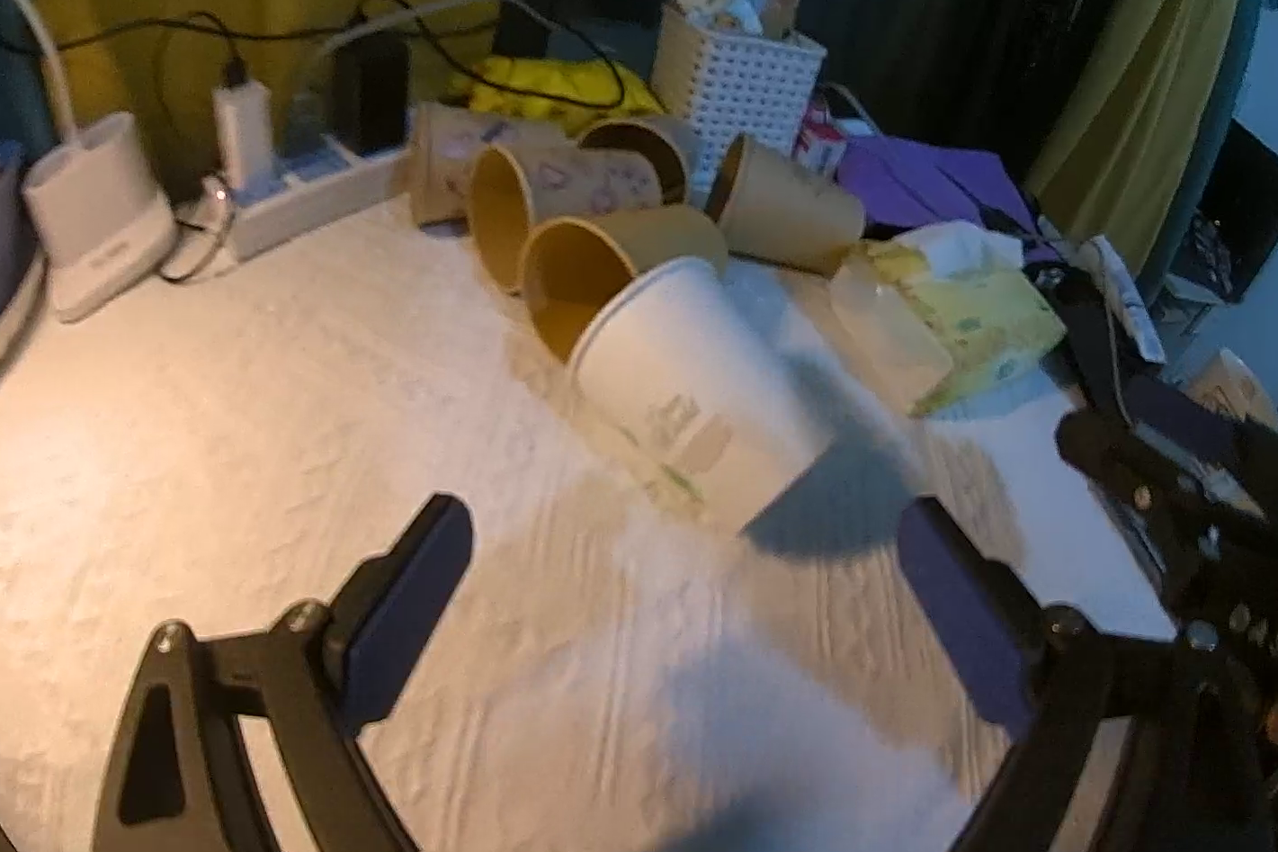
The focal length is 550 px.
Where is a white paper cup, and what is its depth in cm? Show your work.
Position in the image: (666, 362)
Edges: (616, 296), (788, 487)
Span in pixels = √((788 − 616)² + (487 − 296)²) = 257 px
Real span ≈ 8.5 cm
Distance from the camera = focal length × real span ÷ span in pixels = 550 × 8.5 ÷ 257 = 18.2 cm
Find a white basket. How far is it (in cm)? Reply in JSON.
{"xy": [727, 82], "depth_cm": 34.1}
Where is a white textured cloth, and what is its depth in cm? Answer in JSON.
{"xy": [647, 711], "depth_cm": 14.9}
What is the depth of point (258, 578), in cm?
13.9
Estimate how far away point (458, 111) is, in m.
0.269
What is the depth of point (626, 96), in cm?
34.2
